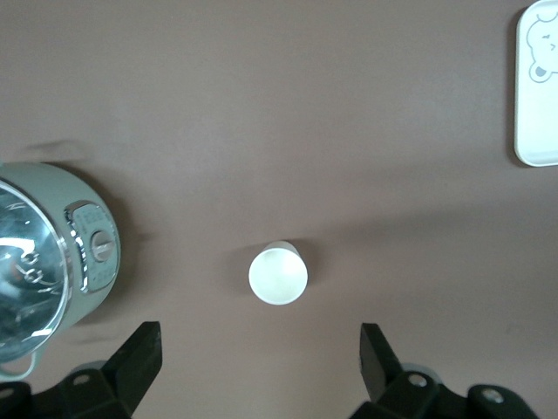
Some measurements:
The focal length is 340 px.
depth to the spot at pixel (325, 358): 54.9 cm
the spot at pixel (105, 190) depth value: 51.3 cm
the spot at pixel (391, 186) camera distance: 50.3 cm
